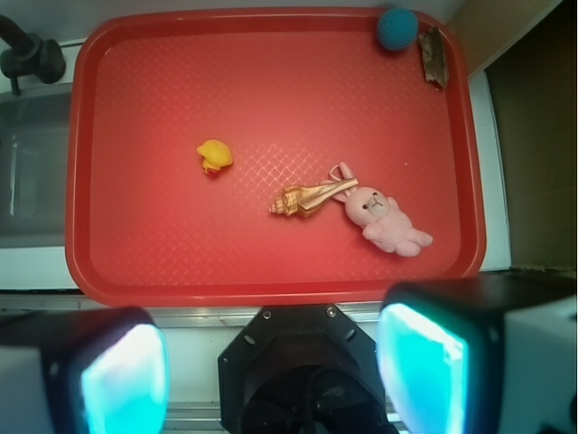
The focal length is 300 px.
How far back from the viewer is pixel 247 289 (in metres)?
0.280

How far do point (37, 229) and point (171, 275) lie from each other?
16.0cm

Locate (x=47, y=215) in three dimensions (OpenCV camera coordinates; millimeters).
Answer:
(-243, -6, 304)

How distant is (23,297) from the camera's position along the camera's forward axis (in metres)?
0.297

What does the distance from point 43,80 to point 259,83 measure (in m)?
0.241

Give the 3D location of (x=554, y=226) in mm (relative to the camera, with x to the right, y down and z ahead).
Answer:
(250, 5, 243)

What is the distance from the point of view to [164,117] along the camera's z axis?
0.302m

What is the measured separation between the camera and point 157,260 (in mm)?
290

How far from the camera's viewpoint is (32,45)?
277 mm

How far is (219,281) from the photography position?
0.289 metres

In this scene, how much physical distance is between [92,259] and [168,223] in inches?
3.35

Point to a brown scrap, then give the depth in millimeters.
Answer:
[433, 57], 288 millimeters

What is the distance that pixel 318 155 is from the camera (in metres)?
0.299

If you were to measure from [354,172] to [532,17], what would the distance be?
188mm

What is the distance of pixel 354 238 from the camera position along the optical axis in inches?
11.47
